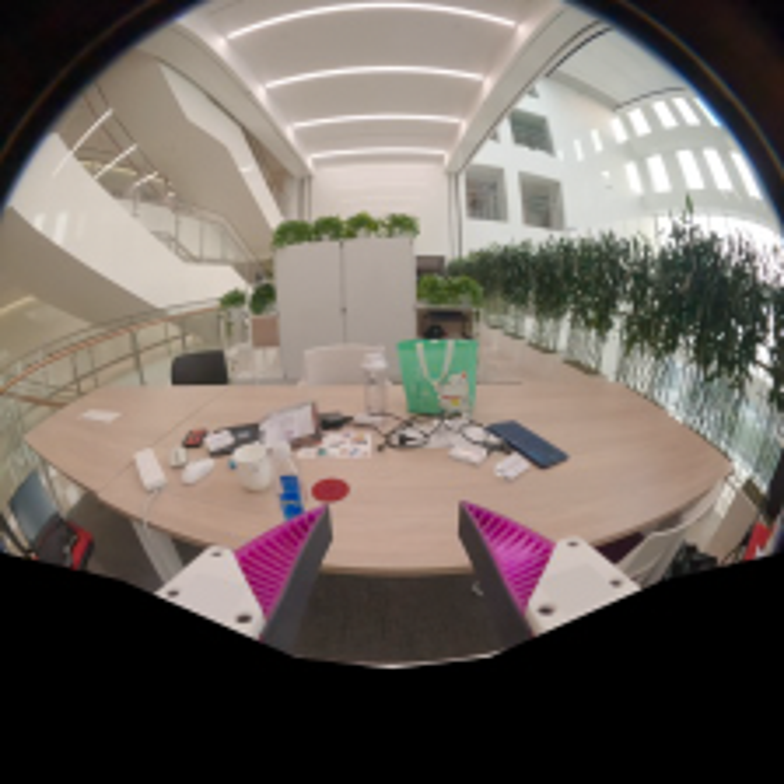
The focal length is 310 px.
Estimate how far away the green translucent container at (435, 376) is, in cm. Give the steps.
True size ≈ 24.3 cm
Opposite edges: (404, 378), (474, 378)
Apparent size = 474 - 404 = 70 px
Distance from the camera = focal length * true size / apparent size = 310 * 24.3 / 70 = 107.6 cm
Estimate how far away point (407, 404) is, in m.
1.111
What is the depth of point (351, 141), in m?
5.308
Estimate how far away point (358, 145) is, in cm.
550.4
